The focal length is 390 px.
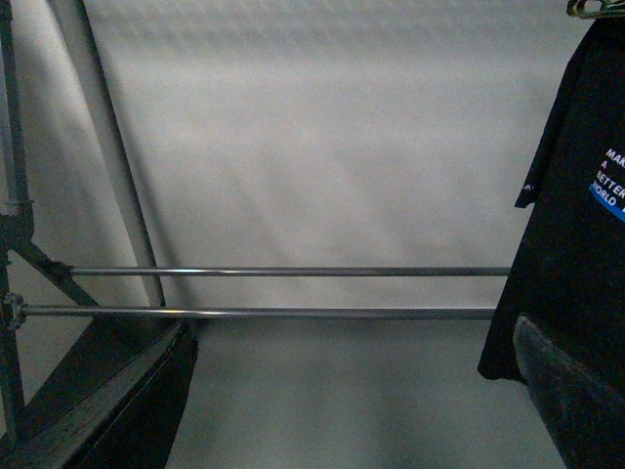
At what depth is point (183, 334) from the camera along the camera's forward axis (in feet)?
0.30

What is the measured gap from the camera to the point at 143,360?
0.08 m

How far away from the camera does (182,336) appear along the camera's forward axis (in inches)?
3.60

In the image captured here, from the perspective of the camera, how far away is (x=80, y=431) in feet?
0.21

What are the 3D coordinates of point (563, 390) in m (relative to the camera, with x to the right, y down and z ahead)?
(0.053, 0.032, 0.081)

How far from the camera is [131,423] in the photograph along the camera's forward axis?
0.235ft

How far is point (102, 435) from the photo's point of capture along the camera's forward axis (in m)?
0.07

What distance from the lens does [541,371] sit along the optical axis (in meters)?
0.09

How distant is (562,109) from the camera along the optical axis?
24.56 inches

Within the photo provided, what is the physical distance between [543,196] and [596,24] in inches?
10.46

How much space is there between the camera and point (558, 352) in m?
0.08

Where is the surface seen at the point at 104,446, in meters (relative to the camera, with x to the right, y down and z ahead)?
(-0.035, 0.035, 0.065)

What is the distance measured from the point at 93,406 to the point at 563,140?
0.75 meters

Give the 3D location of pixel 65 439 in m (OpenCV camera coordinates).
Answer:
(-0.040, 0.032, 0.062)

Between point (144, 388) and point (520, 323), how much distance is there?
3.45 inches
